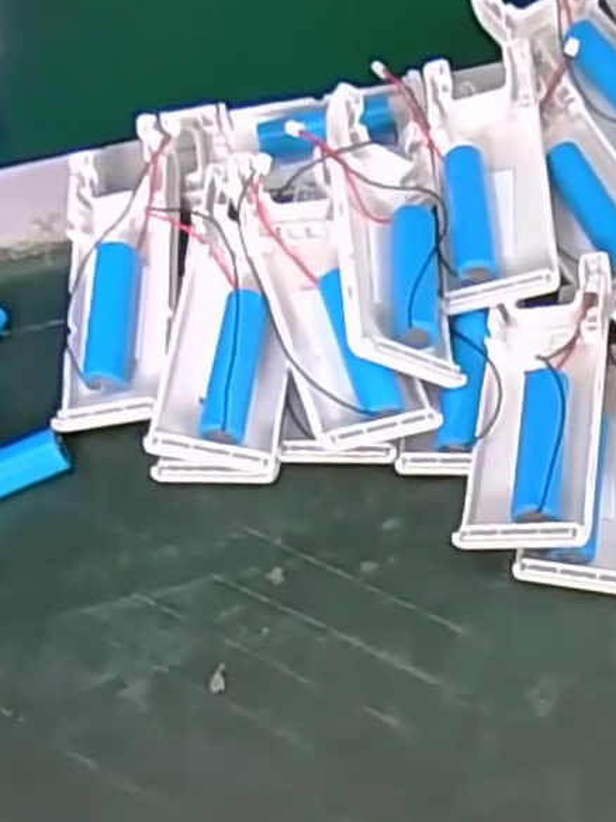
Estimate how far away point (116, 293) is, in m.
0.338
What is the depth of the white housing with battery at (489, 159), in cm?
34.9
